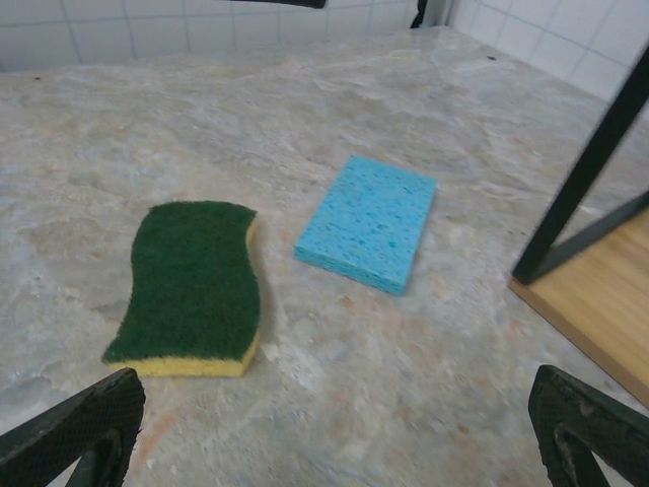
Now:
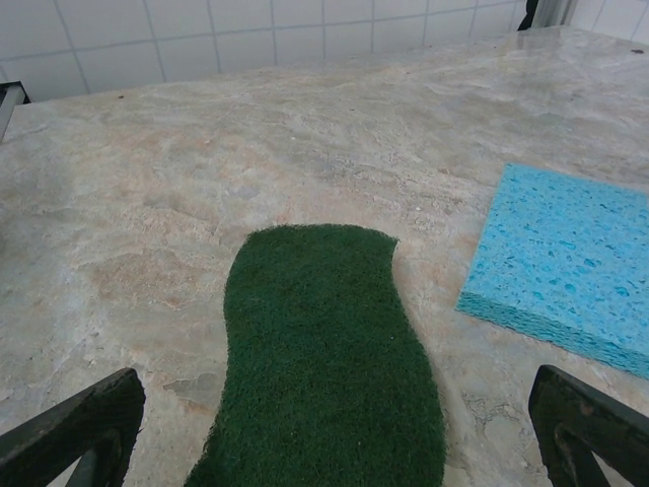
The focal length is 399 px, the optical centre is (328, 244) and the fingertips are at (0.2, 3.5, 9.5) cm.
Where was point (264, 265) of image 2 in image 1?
[159, 229]
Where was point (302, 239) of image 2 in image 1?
[188, 211]
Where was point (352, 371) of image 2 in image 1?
[207, 290]
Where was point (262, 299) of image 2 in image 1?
[156, 251]
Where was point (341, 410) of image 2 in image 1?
[197, 310]
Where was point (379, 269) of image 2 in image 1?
[237, 231]
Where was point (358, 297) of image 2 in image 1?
[219, 249]
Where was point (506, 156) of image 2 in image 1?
[359, 147]
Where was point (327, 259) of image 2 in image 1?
[202, 224]
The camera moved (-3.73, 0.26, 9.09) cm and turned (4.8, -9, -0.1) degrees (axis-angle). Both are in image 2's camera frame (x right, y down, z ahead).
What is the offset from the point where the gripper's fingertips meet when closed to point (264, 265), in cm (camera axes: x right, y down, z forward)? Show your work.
Same point in image 1: (159, 229)
Lens distortion: small
Without the rotation = (159, 229) rotated by (-4.8, 9, 0.1) degrees = (229, 262)
Parallax in x = 229 - 264 = -35 px
Pixels from centre = 229 - 328 = -99 px
Depth = (focal length * move right - pixels from centre * move ahead) / parallax = (399 * (-3.73) - (-99) * 9.09) / (-35) = (-1488.27 - (-899.91)) / (-35) = -588.36 / (-35) = 16.8 cm
Right of the camera = (x - centre x) * depth / focal length = (264 - 328) * 16.8 / 399 = -2.7 cm
Down from the camera = (y - centre y) * depth / focal length = (265 - 244) * 16.8 / 399 = 0.9 cm
From the fingertips = (right, down, depth) - fingertips = (-2.7, 0.9, 16.8) - (0.2, 3.5, 9.5) = (-2.9, -2.6, 7.3) cm
Would closing now pinch that exact spot? no
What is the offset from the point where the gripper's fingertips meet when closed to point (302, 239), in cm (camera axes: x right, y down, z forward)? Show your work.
Same point in image 1: (188, 211)
Lens distortion: small
Without the rotation = (188, 211) rotated by (-4.8, 9, 0.1) degrees = (256, 245)
Parallax in x = 256 - 302 = -46 px
Pixels from centre = 256 - 328 = -72 px
Depth = (focal length * move right - pixels from centre * move ahead) / parallax = (399 * (-3.73) - (-72) * 9.09) / (-46) = (-1488.27 - (-654.48)) / (-46) = -833.79 / (-46) = 18.1 cm
Right of the camera = (x - centre x) * depth / focal length = (302 - 328) * 18.1 / 399 = -1.2 cm
Down from the camera = (y - centre y) * depth / focal length = (239 - 244) * 18.1 / 399 = -0.2 cm
From the fingertips = (right, down, depth) - fingertips = (-1.2, -0.2, 18.1) - (0.2, 3.5, 9.5) = (-1.4, -3.7, 8.6) cm
Would closing now pinch that exact spot? no
